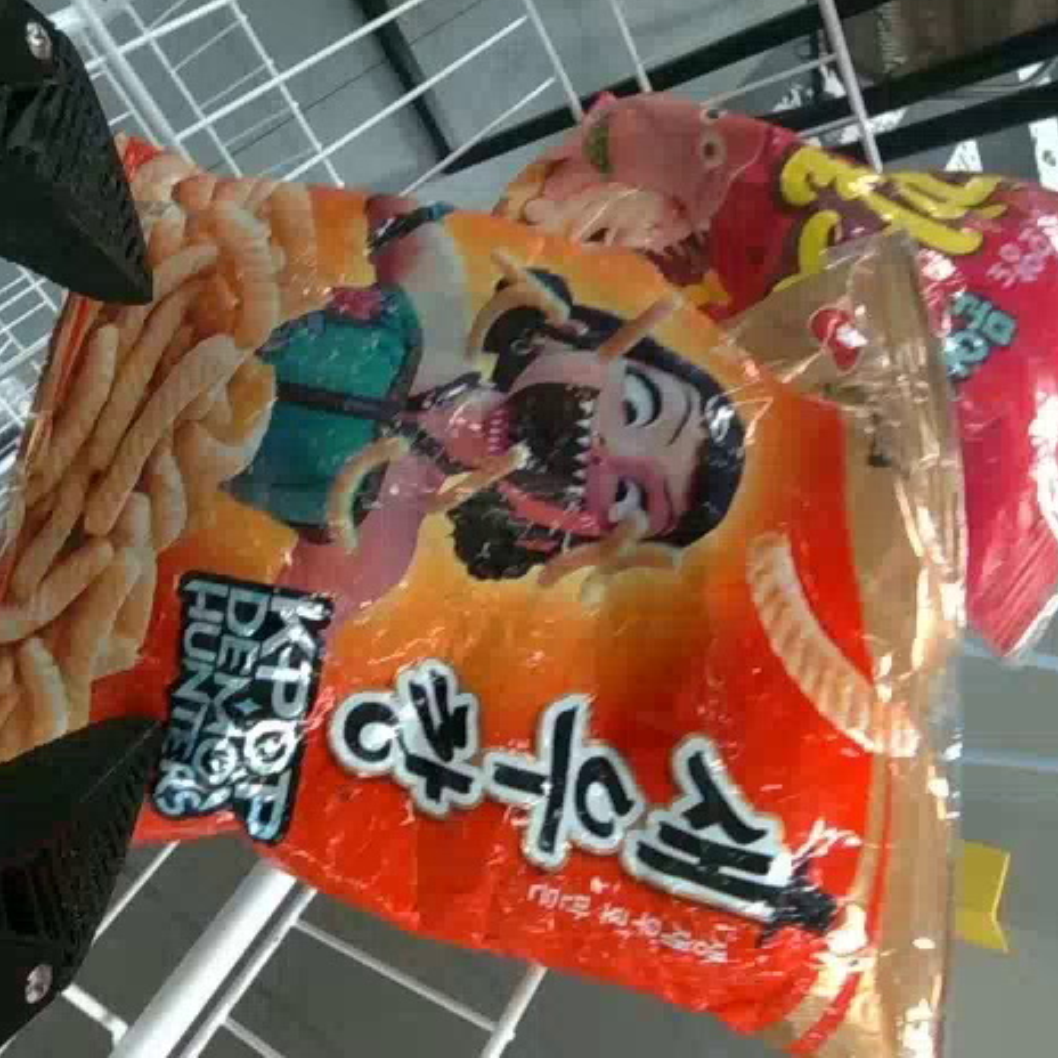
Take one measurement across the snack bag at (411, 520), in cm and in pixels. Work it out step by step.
True span ≈ 18.7 cm
Edge pixels: (36, 413), (942, 673)
Span in the image = sqrt((942 - 36)^2 + (673 - 413)^2) = 943 px
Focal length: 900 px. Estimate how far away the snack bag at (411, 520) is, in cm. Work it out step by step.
Depth = focal length * true span / span in the image = 900 * 18.7 / 943 = 17.8 cm
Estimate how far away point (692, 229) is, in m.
0.264
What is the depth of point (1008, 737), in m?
1.322
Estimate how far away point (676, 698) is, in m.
0.165
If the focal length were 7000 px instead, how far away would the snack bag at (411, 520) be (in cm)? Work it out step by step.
Depth = focal length * true span / span in the image = 7000 * 18.7 / 943 = 138.8 cm
